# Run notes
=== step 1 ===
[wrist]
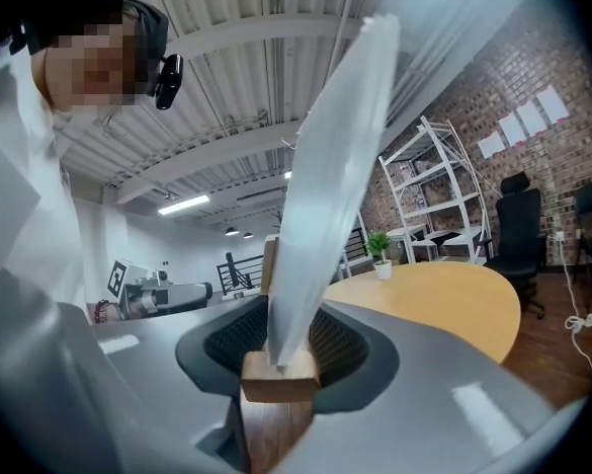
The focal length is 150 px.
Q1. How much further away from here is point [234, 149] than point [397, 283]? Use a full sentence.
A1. The offset in depth of point [234, 149] relative to point [397, 283] is 1.23m.

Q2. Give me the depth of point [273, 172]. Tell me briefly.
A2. The z-distance from the camera to point [273, 172] is 3.65m.

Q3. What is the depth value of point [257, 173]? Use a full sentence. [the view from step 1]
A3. Relative to the camera, point [257, 173] sits at a depth of 3.48m.

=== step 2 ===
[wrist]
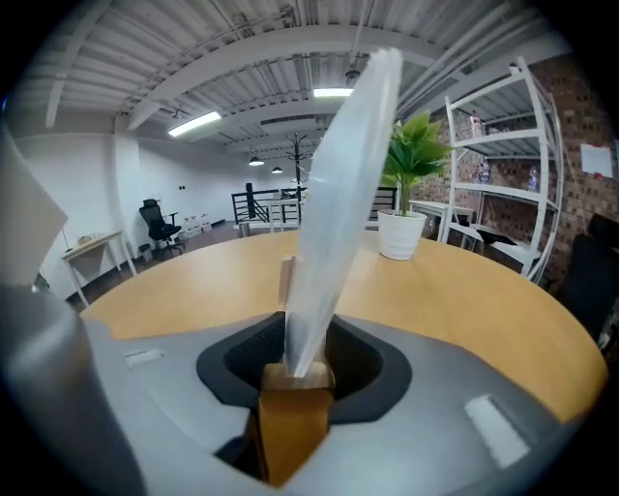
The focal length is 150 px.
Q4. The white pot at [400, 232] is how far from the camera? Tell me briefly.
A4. The camera depth at the white pot at [400, 232] is 0.26m.

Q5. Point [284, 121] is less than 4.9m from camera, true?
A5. Yes

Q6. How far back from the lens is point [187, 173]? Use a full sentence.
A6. From where the picture was taken, point [187, 173] is about 3.18m away.

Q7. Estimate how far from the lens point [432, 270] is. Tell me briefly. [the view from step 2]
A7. In camera coordinates, point [432, 270] has a depth of 0.23m.

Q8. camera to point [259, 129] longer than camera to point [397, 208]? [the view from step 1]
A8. No

